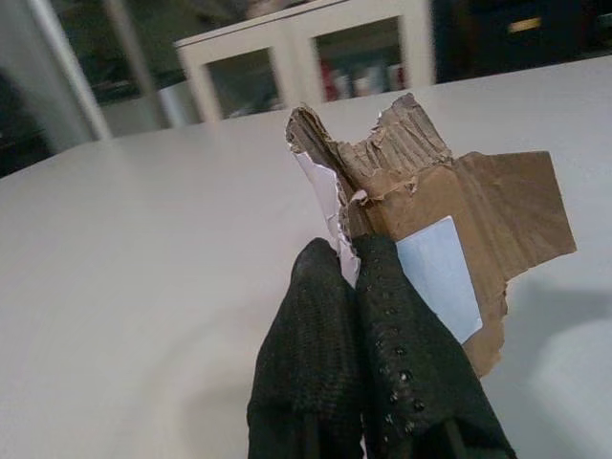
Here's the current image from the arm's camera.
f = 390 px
[request] Quick one: the point at (274, 365) nearer the lens than the torn cardboard scrap at (451, 211)? Format: JSON
[reply] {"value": true}
[request] At what distance from the camera does the point at (337, 269) appear in centimetres? Format: JSON
[reply] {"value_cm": 8.5}
[request] What's the distance from my viewpoint to the point at (307, 57) in centimetres? Format: JSON
[reply] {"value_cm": 103.2}
[request] In this image, is the point at (548, 209) over 30 centimetres away from the camera? Format: JSON
[reply] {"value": false}
